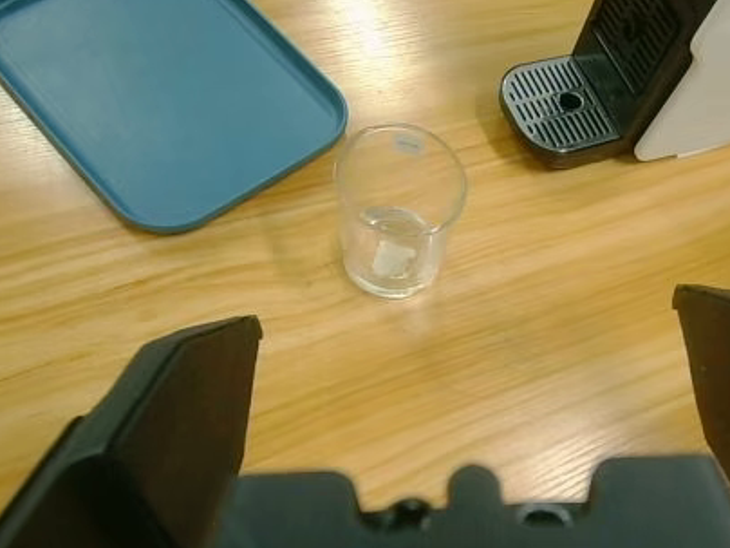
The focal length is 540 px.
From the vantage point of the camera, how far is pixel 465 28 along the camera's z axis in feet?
1.559

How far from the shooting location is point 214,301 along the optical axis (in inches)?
13.83

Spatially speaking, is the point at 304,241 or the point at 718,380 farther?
the point at 304,241

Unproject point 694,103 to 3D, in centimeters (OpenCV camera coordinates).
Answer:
(23.1, -12.1, 36.6)

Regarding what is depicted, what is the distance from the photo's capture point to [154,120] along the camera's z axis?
1.342 feet

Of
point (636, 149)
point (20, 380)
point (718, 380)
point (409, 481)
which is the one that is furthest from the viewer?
point (636, 149)

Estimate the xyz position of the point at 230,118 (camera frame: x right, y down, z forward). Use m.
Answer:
(-0.090, -0.105, 0.414)

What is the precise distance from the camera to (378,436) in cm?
31.5

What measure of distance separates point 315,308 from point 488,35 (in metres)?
0.287

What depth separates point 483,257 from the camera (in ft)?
1.230

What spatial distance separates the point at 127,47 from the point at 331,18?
14.9 centimetres

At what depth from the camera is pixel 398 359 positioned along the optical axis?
338mm

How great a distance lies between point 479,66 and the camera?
0.456 metres

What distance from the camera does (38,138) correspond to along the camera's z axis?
0.399 m

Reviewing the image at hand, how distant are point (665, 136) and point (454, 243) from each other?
18.5 centimetres

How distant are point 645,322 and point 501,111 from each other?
201 mm

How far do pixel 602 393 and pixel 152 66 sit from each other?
1.265 feet

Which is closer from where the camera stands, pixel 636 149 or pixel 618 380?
pixel 618 380

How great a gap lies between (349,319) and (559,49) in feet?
1.011

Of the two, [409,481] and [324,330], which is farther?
[324,330]

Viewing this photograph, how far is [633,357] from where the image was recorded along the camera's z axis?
0.344 metres

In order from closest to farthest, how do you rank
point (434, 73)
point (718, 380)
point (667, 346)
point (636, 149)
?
point (718, 380), point (667, 346), point (636, 149), point (434, 73)

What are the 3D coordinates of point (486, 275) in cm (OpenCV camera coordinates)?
(8.4, 0.0, 36.9)
